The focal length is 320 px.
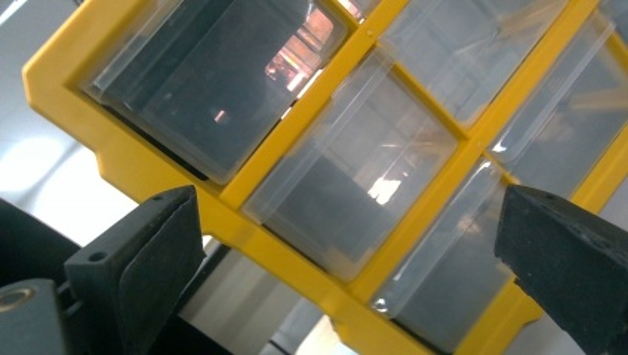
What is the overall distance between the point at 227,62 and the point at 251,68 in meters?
0.01

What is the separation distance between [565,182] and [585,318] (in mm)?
205

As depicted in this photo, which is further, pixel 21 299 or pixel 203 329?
pixel 203 329

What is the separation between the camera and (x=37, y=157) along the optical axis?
3.905 ft

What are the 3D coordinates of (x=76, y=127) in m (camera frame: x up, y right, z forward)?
(0.022, -0.107, 0.143)

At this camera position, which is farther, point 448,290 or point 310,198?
point 448,290

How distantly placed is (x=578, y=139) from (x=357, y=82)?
0.577 ft

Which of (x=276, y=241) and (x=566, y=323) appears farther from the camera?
(x=276, y=241)

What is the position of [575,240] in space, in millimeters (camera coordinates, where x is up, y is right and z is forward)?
(-13, 55, 68)

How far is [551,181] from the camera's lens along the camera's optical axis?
0.23 m

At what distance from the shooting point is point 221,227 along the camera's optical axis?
0.16 m

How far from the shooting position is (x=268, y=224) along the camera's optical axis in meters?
0.18

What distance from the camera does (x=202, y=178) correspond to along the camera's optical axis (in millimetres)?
170

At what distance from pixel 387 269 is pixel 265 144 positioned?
102 mm

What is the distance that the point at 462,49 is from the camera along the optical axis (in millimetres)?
201

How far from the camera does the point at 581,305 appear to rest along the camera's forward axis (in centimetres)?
6.8

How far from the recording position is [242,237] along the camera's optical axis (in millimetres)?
165
